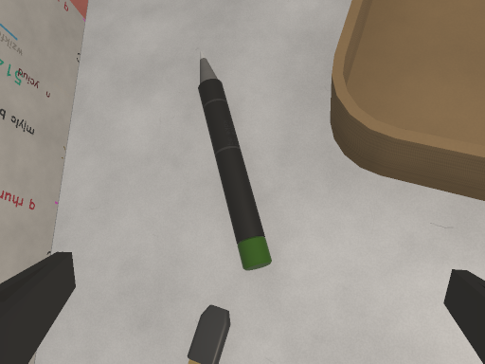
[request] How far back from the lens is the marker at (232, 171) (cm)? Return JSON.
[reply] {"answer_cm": 20.1}
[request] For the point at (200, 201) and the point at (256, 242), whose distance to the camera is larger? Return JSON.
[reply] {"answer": "point at (200, 201)"}
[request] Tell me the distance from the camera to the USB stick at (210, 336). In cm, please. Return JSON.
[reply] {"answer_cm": 18.3}
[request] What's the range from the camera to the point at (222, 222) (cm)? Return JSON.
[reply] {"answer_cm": 20.9}
